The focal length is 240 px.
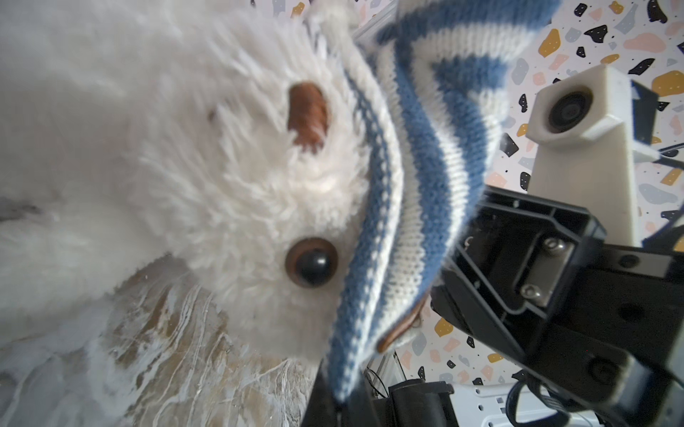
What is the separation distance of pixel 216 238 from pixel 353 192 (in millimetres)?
38

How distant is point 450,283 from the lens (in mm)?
102

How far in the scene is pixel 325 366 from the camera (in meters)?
0.070

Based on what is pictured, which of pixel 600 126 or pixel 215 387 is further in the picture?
pixel 215 387

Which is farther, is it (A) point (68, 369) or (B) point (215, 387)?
(B) point (215, 387)

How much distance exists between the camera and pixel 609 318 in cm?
8.8

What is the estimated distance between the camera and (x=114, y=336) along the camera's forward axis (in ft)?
0.577

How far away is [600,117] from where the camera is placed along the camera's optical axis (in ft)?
0.371

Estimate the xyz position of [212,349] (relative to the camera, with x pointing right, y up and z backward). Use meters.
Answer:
(-0.121, -0.114, -0.234)

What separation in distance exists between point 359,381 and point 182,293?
221 mm

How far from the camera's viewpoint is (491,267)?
112 millimetres

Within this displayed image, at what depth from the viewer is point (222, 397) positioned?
22.3cm

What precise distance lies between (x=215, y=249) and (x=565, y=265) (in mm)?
129

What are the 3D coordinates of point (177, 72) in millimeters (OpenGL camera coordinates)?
(-40, 36, -60)

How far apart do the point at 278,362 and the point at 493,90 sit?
0.325 metres

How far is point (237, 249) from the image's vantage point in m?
0.063

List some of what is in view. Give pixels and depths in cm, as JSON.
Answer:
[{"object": "hem", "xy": [342, 373], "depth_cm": 6.6}]

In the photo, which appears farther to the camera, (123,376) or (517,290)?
(123,376)
